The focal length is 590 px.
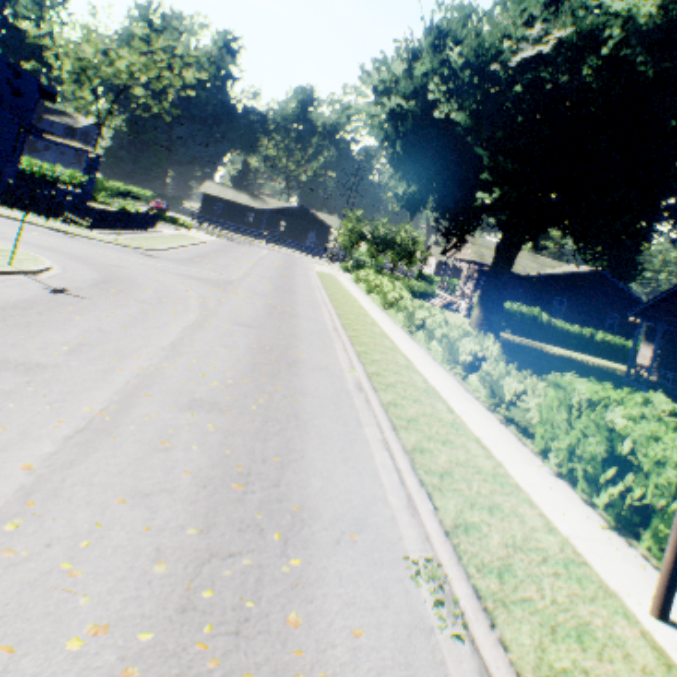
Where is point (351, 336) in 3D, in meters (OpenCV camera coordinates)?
(0.57, -0.17, 20.60)

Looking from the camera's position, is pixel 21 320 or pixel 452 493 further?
pixel 21 320

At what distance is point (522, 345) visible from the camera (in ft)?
116

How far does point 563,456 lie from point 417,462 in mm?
2908

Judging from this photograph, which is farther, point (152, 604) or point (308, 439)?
point (308, 439)

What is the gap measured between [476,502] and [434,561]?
1898 millimetres

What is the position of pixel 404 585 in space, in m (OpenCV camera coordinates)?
(0.74, 2.46, 6.40)

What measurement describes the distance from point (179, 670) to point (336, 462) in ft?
15.4

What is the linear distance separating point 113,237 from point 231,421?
2540 centimetres

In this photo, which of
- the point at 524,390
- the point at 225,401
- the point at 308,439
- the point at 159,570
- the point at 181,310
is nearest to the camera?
the point at 159,570

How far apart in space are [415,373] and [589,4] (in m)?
15.2

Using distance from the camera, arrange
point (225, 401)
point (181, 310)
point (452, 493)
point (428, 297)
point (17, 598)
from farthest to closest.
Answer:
1. point (428, 297)
2. point (181, 310)
3. point (225, 401)
4. point (452, 493)
5. point (17, 598)

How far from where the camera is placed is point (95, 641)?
4822mm

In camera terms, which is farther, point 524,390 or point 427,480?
point 524,390

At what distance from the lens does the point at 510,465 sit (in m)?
10.8

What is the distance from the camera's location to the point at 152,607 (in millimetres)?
5284

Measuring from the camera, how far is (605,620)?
633cm

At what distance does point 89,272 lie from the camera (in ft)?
65.8

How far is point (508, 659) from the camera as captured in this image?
17.7 feet

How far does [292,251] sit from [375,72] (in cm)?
4987

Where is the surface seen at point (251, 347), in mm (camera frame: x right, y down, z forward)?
(-2030, 118, 15393)

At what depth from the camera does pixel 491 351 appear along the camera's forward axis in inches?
719

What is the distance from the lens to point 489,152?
85.8ft
